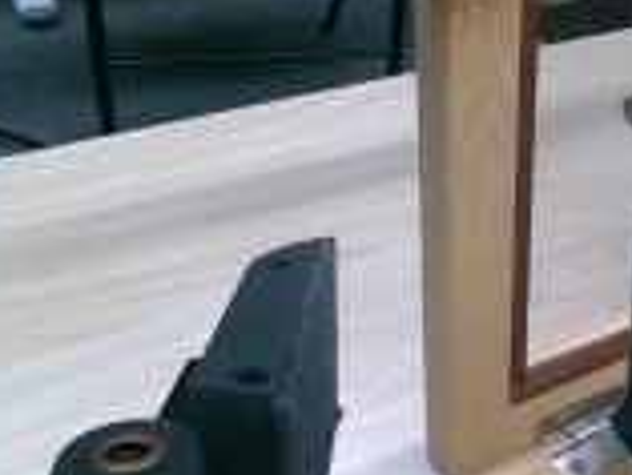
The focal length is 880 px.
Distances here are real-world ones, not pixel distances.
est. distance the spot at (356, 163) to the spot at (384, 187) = 2.2 centimetres.
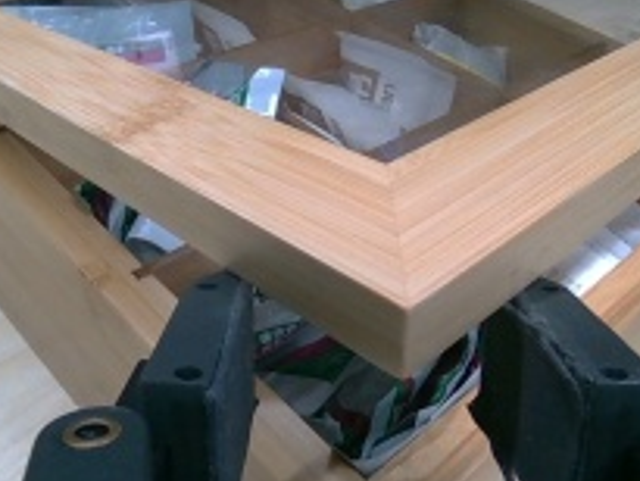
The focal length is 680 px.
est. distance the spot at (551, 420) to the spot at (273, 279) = 3.8 centimetres.
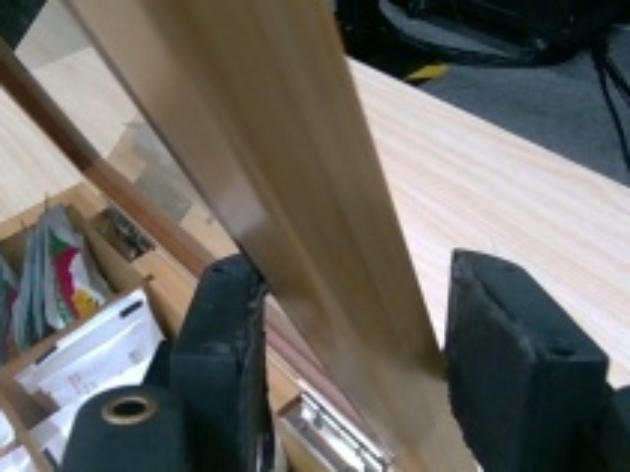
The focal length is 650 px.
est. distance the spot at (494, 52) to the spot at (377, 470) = 170.6 centimetres.
